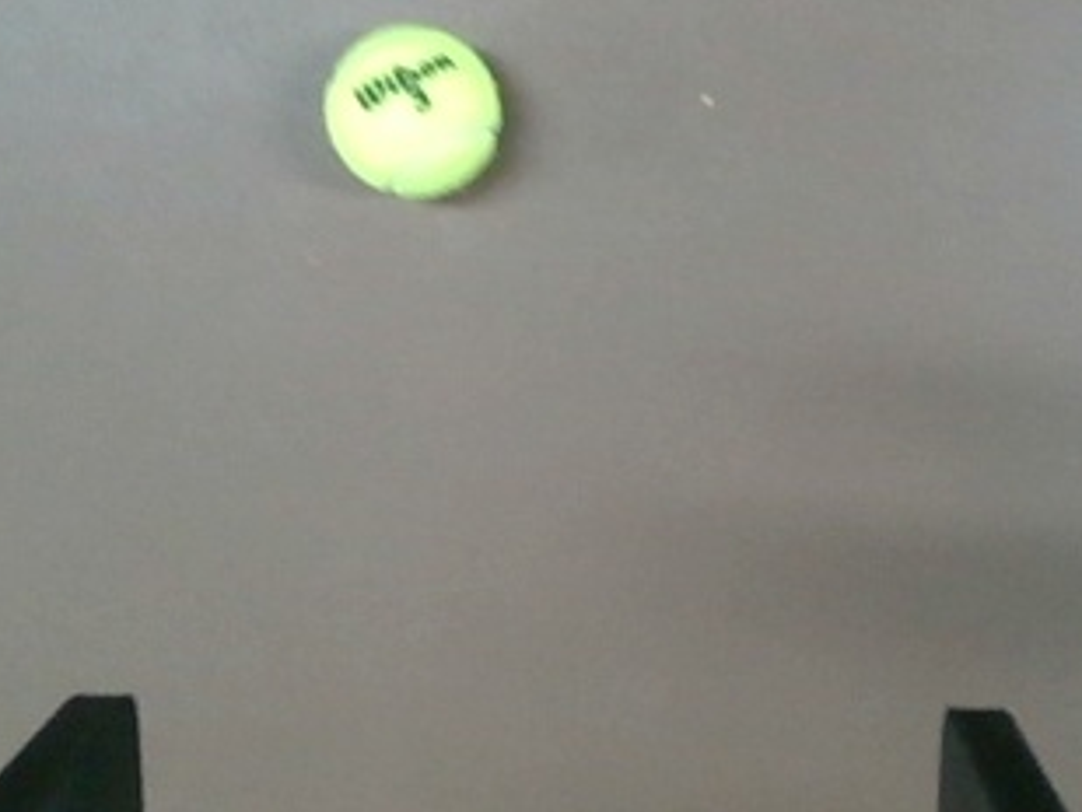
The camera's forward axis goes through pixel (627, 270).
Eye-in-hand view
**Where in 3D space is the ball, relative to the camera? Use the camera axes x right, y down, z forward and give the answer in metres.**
(-0.082, -0.061, 0.519)

